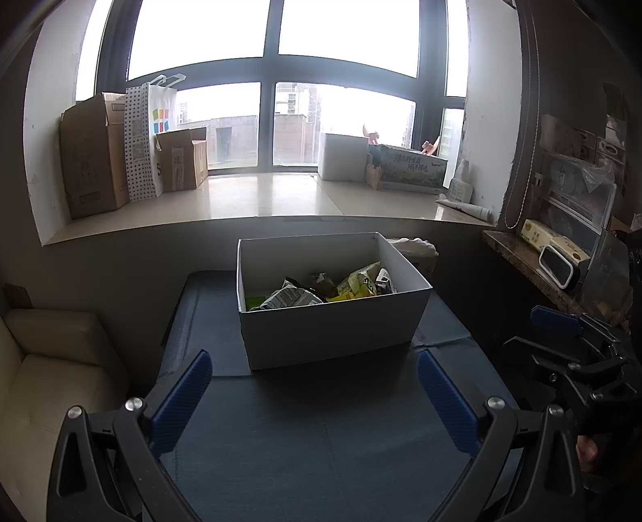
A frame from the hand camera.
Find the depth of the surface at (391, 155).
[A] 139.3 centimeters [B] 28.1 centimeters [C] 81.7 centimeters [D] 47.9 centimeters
C
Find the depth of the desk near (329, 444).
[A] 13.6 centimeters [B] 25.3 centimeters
B
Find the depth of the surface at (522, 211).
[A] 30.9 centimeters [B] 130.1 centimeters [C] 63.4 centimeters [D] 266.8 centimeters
C
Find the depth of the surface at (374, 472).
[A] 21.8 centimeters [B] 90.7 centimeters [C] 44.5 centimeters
A
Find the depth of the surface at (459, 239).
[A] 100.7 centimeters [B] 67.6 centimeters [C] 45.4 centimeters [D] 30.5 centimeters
B
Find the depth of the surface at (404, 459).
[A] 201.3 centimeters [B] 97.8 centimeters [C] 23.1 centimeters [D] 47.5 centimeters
C
